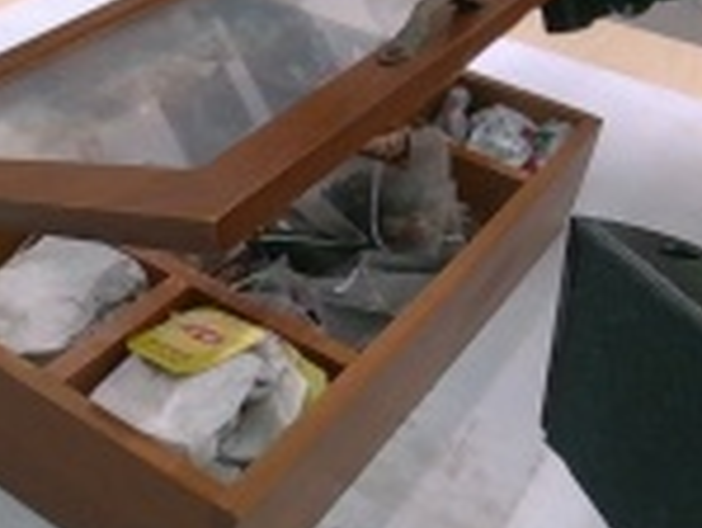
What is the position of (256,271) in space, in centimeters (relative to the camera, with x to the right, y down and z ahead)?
(-3.1, 0.2, 32.9)

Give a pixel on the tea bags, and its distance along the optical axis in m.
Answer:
(200, 388), 0.264 m

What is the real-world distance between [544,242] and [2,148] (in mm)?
230

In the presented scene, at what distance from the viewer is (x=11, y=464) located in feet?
0.916

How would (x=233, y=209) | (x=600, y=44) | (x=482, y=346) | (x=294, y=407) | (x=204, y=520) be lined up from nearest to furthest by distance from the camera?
(x=233, y=209) → (x=204, y=520) → (x=294, y=407) → (x=482, y=346) → (x=600, y=44)

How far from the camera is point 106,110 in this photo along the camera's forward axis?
0.990 feet

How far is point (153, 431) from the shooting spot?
25.1 cm

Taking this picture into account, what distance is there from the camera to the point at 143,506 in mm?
253

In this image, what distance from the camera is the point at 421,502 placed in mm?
319

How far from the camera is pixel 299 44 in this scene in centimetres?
32.6

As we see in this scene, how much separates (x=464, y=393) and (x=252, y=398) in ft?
0.357

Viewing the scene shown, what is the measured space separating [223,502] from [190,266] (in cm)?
9.5

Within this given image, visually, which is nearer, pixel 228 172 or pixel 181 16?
pixel 228 172

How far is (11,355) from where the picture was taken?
10.33 inches

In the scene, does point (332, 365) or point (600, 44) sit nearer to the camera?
point (332, 365)

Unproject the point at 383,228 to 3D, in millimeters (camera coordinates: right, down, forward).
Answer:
(9, -12, 358)

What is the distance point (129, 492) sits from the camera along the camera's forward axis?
0.832ft

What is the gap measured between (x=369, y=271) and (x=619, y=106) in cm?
27.1
